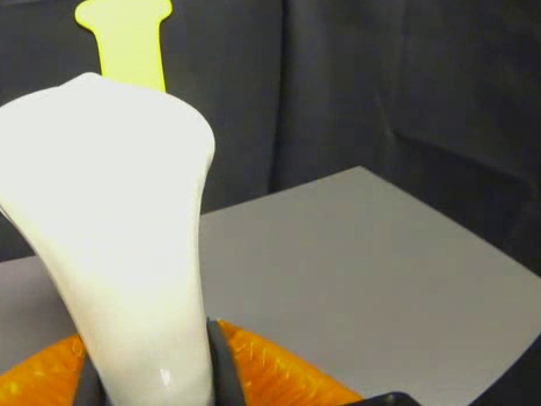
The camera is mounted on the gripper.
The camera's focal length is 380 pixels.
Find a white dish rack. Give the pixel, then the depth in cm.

There isn't a white dish rack in this view.

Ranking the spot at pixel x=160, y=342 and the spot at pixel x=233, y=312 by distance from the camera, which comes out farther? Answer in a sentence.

From the camera's viewpoint, the farther of the spot at pixel x=160, y=342 and the spot at pixel x=233, y=312 is the spot at pixel x=233, y=312.

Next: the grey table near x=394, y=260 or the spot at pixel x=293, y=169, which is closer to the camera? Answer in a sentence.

Between the spot at pixel x=293, y=169 and the grey table near x=394, y=260, the nearer to the camera turns out to be the grey table near x=394, y=260.

